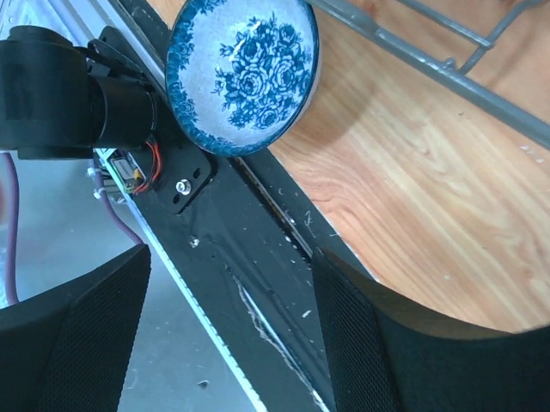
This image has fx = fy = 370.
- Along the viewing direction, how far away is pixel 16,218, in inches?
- Approximately 20.0 in.
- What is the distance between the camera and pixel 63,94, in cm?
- Approximately 23.5 cm.
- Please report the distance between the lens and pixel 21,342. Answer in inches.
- Approximately 2.4 in.
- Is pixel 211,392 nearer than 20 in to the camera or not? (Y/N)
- Y.
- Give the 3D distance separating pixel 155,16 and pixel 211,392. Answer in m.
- Approximately 0.361 m.
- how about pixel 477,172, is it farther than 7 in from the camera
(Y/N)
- Y.
